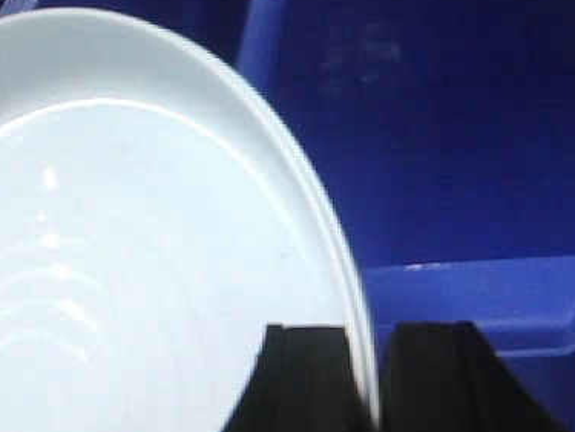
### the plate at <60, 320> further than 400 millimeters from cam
No.

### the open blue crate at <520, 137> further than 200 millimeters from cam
Yes.

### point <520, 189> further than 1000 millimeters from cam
No.

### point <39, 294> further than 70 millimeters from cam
Yes.

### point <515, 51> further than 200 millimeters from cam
Yes.

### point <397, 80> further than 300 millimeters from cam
Yes.

